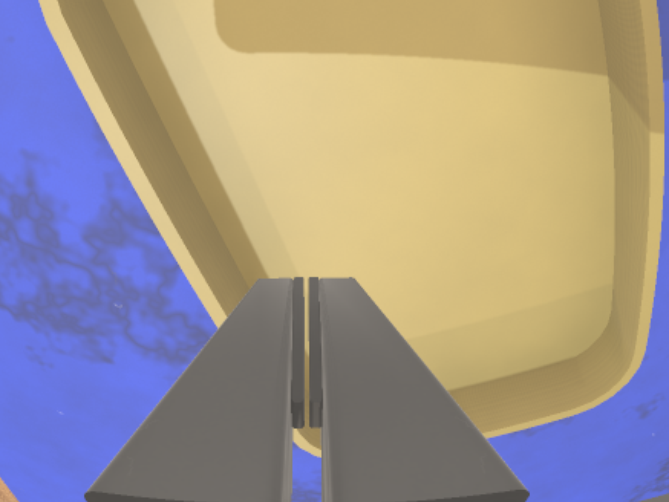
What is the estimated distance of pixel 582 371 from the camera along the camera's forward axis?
23.6 centimetres

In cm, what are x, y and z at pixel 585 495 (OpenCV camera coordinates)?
(20.2, 19.3, 35.1)

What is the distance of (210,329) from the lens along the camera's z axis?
0.234 metres

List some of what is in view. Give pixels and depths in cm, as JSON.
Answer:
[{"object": "tray", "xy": [386, 98], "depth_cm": 16.7}]

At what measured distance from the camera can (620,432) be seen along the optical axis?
0.297 metres

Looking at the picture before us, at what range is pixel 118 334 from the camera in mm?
238

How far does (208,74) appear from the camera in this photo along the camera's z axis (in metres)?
0.160

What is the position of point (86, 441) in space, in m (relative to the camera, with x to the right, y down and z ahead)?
(-0.161, 0.129, 0.301)

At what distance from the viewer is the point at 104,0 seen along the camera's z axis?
0.143m

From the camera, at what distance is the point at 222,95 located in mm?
165

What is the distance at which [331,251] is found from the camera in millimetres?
204

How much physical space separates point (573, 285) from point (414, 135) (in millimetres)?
105
